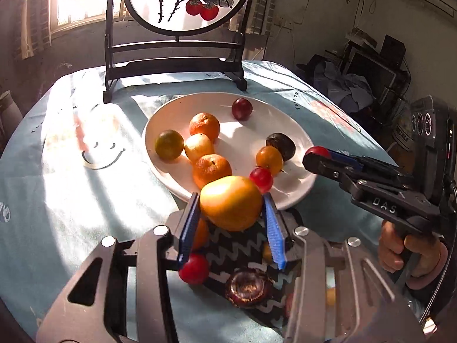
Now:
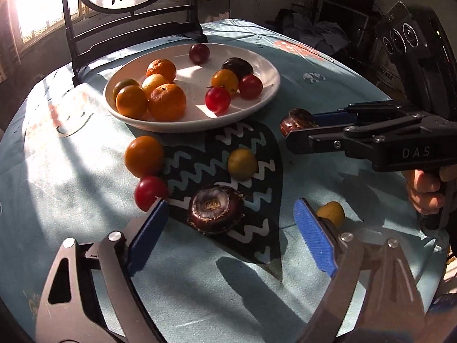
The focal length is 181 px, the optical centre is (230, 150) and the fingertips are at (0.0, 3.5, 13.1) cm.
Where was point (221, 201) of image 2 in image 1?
[257, 285]
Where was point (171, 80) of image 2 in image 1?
[215, 139]
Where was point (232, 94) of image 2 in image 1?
[274, 173]
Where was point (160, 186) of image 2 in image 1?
[205, 266]
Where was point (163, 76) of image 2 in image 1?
[209, 138]
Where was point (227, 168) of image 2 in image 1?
[262, 252]
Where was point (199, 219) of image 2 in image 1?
[238, 299]
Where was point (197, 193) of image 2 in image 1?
[236, 274]
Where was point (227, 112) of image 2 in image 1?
[268, 194]
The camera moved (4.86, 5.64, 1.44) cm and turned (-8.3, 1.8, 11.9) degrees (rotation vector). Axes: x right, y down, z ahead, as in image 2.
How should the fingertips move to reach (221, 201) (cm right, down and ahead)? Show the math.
Same point in image 1: (257, 285)
Lens distortion: too large to triangulate
Depth ≈ 12.8 cm
Right of the camera = (x − centre x) × depth / focal length = (221 − 230) × 12.8 / 181 = -0.6 cm
Down from the camera = (y − centre y) × depth / focal length = (201 − 150) × 12.8 / 181 = 3.6 cm
Offset = (right, down, depth) − fingertips = (-0.6, 3.6, 12.8) − (0.0, 3.5, 13.1) = (-0.6, 0.1, -0.3) cm
Between the fingers? yes
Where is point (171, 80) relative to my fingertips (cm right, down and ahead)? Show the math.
Same point in image 1: (215, 139)
Lens distortion: too large to triangulate
Depth ≈ 24.4 cm
Right of the camera ≈ -8.7 cm
Down from the camera ≈ -10.4 cm
Offset = (right, down, depth) − fingertips = (-8.7, -10.4, 24.4) − (0.0, 3.5, 13.1) = (-8.7, -13.9, 11.3) cm
Between the fingers? no
